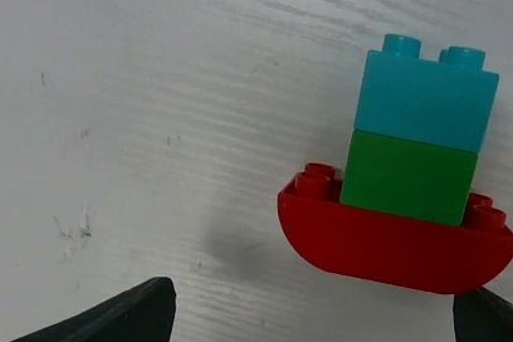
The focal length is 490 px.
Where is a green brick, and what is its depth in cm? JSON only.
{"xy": [401, 176], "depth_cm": 12.5}
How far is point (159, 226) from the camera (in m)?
0.167
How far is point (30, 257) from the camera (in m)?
0.175
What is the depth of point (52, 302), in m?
0.180
